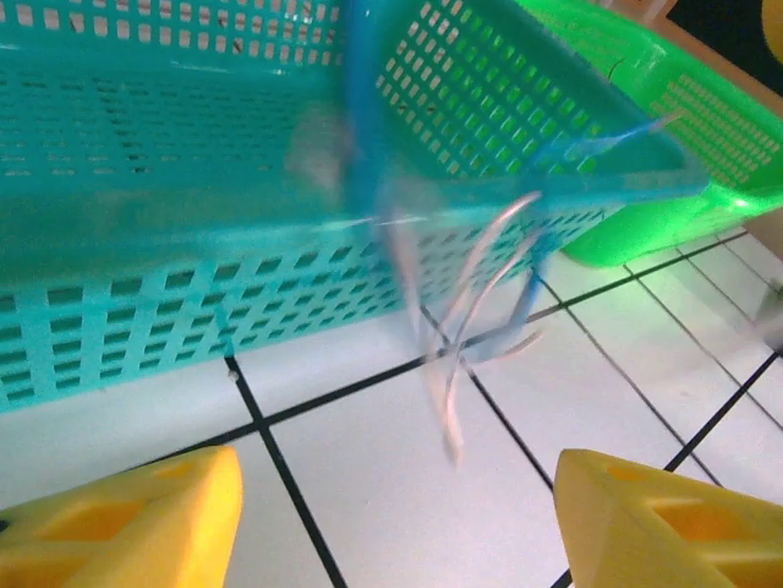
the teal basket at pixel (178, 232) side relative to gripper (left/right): left
